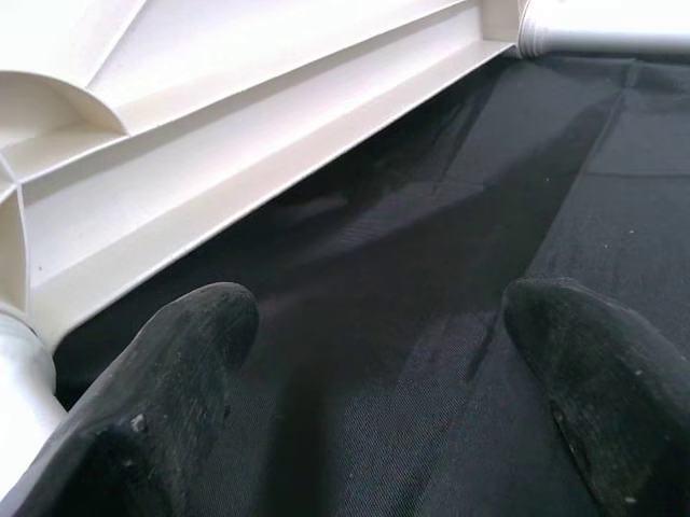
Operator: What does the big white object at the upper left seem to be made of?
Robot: It seems to be made of moulded plastic.
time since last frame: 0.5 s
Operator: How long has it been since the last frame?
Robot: 0.5 s
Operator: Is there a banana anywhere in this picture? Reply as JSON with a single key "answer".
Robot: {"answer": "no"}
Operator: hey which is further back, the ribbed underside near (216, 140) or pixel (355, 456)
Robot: ribbed underside near (216, 140)
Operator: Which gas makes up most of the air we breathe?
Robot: Nitrogen
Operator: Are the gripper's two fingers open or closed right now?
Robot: They are open.
